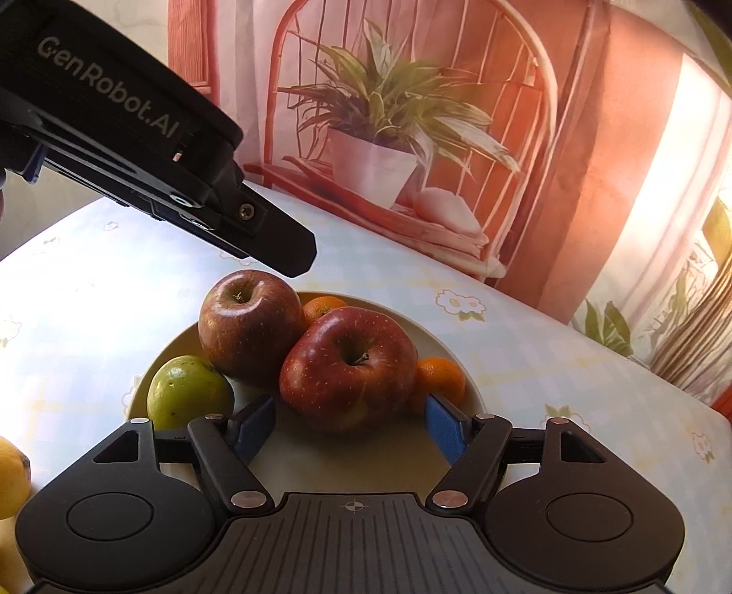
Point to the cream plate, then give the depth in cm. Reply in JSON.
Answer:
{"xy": [320, 457], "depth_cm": 17.2}

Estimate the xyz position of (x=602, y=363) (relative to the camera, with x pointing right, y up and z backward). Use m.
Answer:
(0.229, -0.041, -0.249)

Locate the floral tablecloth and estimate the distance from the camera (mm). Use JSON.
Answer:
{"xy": [549, 347], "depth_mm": 257}

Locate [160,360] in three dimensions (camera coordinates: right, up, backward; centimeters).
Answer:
(-11.2, -2.4, -17.7)

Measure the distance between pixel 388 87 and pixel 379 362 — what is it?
34.9cm

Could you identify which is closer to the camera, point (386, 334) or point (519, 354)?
point (386, 334)

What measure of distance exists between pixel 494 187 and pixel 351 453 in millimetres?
322

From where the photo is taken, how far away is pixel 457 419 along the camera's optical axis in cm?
9.8

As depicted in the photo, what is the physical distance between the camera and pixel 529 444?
0.080 m

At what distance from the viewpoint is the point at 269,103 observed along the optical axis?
44.7 centimetres

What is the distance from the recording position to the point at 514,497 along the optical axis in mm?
54

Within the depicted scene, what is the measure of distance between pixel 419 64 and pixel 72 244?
0.450 metres

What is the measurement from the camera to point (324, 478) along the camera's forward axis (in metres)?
0.163

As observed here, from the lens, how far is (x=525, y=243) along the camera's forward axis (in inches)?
14.31

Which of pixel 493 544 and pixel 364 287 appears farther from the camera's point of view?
pixel 364 287

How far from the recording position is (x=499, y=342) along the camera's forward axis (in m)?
0.254

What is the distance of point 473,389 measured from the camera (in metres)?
0.184

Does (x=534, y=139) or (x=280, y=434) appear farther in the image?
(x=534, y=139)

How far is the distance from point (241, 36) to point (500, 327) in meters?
0.553
